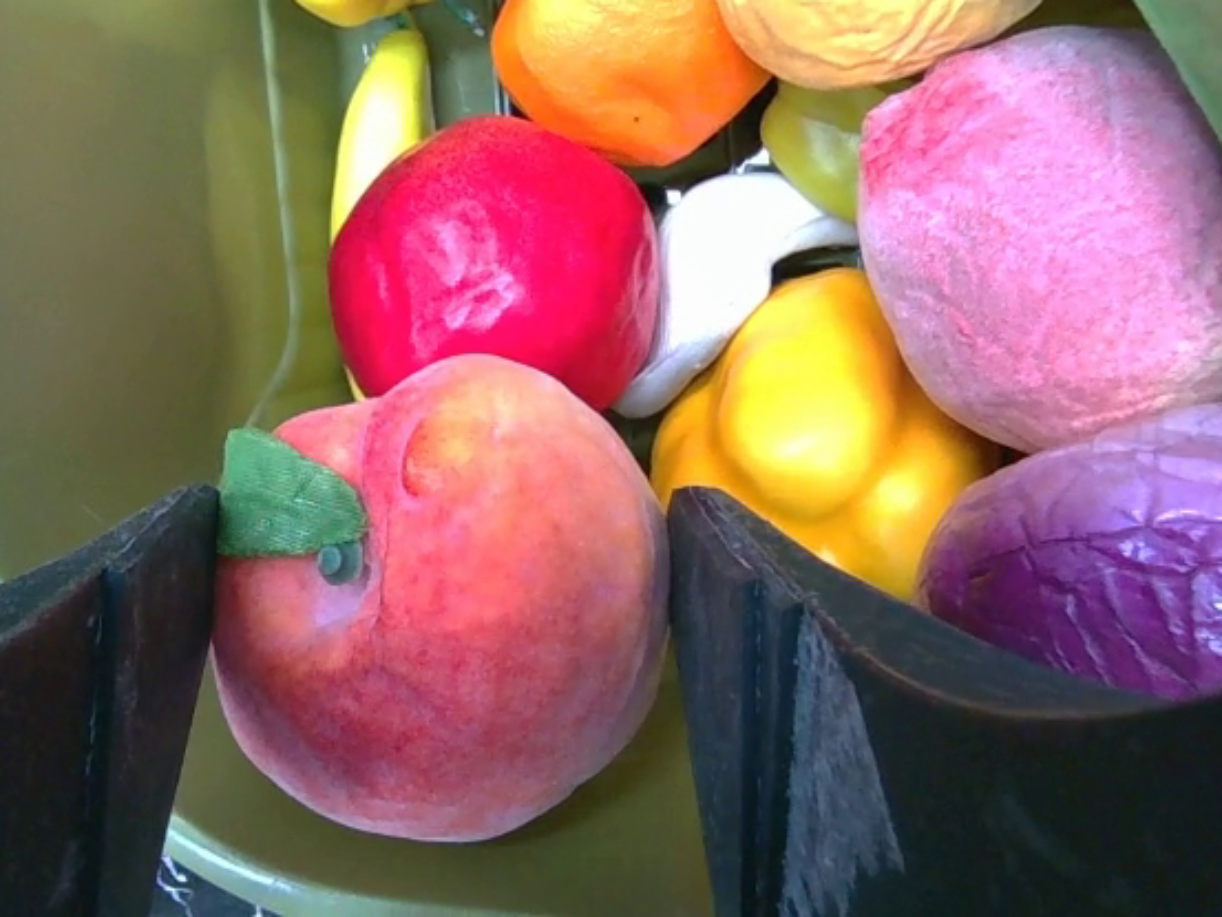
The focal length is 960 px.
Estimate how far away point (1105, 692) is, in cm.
6.6
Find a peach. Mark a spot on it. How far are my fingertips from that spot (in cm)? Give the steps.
Where the fingertips would meet: pixel (447, 507), depth ≈ 14.9 cm
Peach: pixel (447, 663), depth ≈ 11.8 cm
Ahead = object depth − fingertip depth = 11.8 − 14.9 = -3.1 cm
Right of the fingertips ≈ 0.2 cm
Down from the fingertips ≈ 1.6 cm
Straight-line distance = √(ahead² + right² + down²) = √((-3.1)² + 0.2² + 1.6²) = 3.5 cm
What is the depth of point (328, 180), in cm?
26.3
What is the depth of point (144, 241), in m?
0.199
